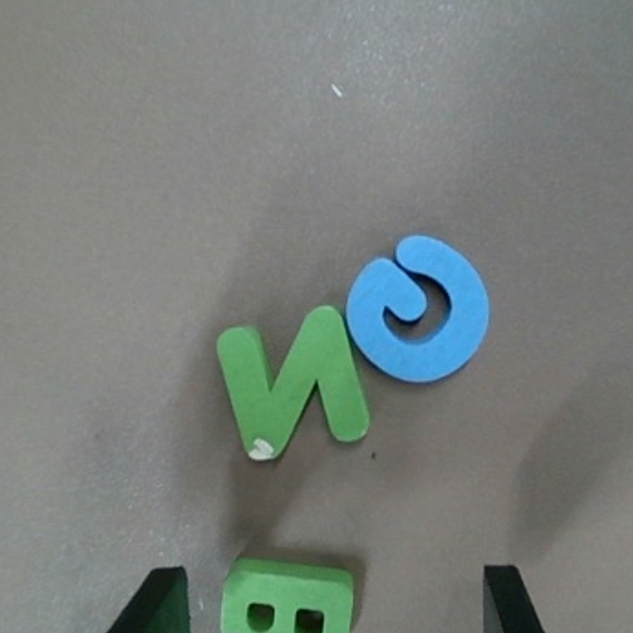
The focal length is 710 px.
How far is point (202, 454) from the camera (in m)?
0.173
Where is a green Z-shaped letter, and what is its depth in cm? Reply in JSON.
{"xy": [269, 407], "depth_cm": 16.4}
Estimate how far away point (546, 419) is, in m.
0.171
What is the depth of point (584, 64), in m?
0.160
